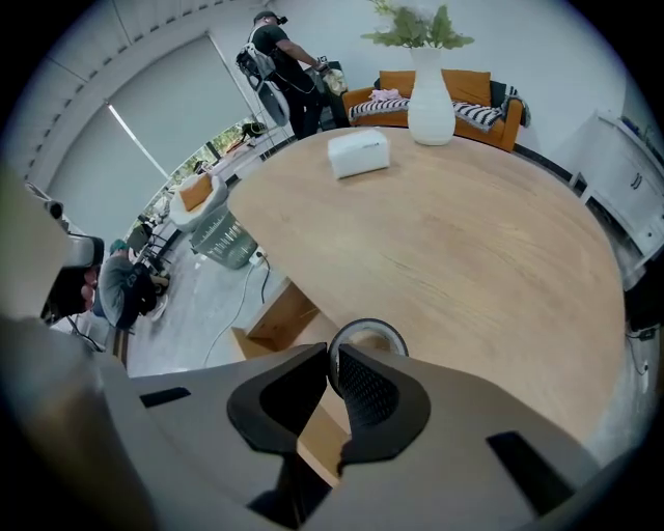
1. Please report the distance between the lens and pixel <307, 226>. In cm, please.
22.2 cm.
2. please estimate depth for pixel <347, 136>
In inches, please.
9.8 in.
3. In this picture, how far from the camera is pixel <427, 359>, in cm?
10.2 cm.
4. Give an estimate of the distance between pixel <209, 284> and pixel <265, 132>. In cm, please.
254.7 cm.
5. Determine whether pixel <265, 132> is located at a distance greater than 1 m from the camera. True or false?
True.
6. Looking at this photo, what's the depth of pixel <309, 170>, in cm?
32.7 cm.
